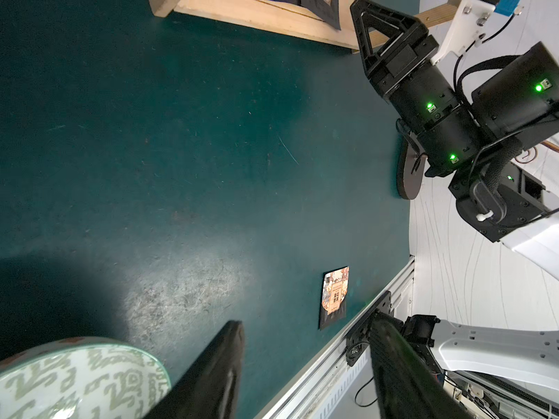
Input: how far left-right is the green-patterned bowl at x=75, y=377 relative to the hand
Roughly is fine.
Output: 6in left
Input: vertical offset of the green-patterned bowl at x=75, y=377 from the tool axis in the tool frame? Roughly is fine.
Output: 3in down
